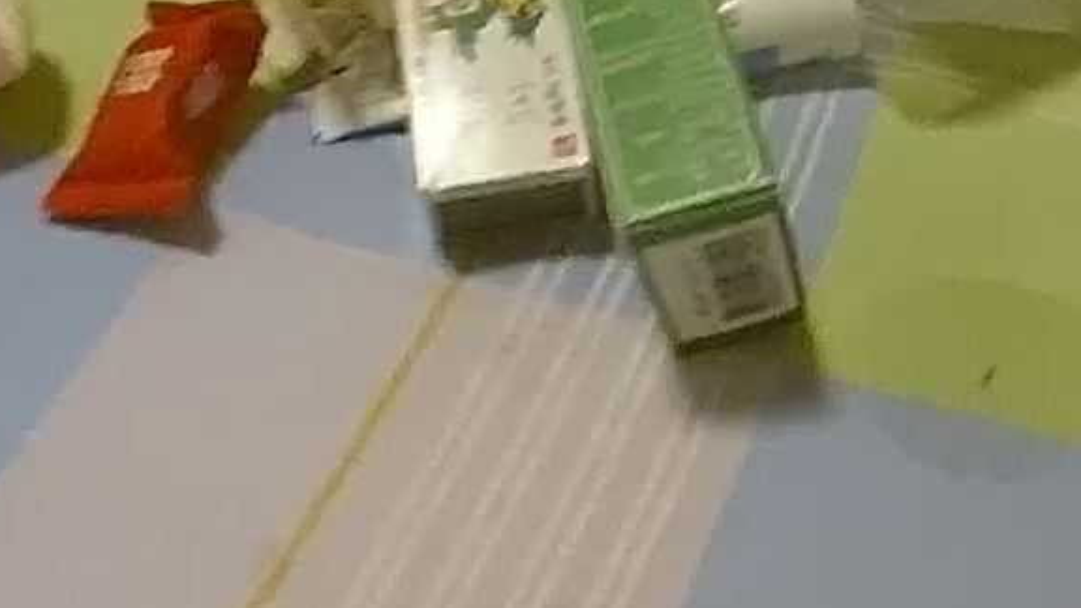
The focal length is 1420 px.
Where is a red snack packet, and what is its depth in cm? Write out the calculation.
Position in the image: (169, 104)
Opposite edges: (108, 85), (220, 146)
Apparent span = √((220 − 108)² + (146 − 85)²) = 128 px
Real span ≈ 3.3 cm
Distance = focal length × real span ÷ apparent span = 1420 × 3.3 ÷ 128 = 36.6 cm
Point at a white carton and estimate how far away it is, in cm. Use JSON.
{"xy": [492, 87], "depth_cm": 31.9}
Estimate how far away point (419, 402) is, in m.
0.31
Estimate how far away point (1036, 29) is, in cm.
35.0
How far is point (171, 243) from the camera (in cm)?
34.2
